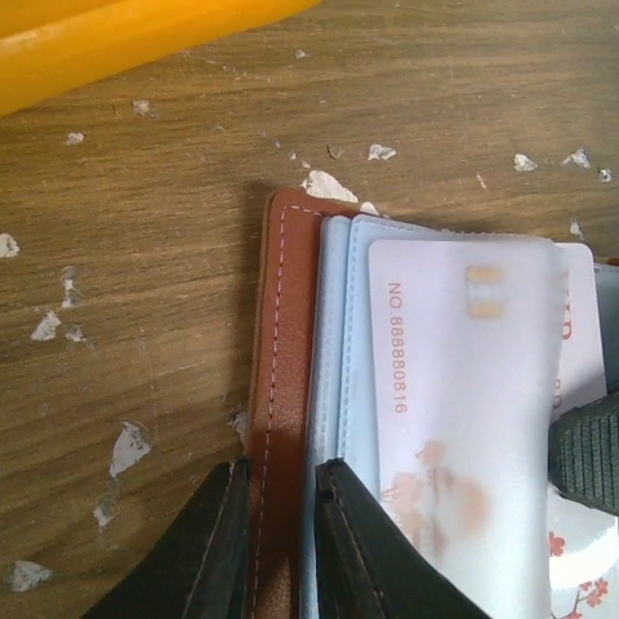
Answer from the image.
### In a copy of this image mirrored left-to-right, is the brown leather wallet seen at (286, 293) to the left or right of the white card seen at (467, 312)?
right

### Suppose the image is mirrored so that its left and right trade places. Is the white card seen at (467, 312) then on the left or right side?
left

